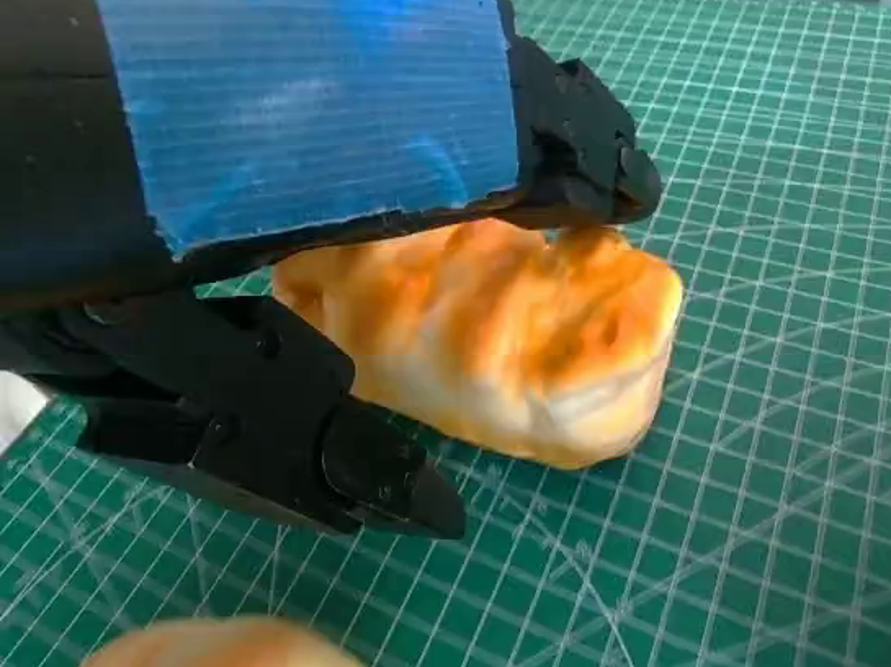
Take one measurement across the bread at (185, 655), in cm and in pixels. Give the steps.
Actual size ≈ 4.9 cm
Opposite edges: (92, 655), (350, 655)
Size in the image = 350 - 92 = 258 px
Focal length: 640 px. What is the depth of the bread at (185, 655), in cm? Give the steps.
Distance from the camera = focal length × actual size / size in the image = 640 × 4.9 / 258 = 12.2 cm
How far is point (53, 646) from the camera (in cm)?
15.6
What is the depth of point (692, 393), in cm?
17.6
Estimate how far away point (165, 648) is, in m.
0.119
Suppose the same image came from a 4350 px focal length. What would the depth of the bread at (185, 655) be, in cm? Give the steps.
Distance from the camera = focal length × actual size / size in the image = 4350 × 4.9 / 258 = 82.6 cm
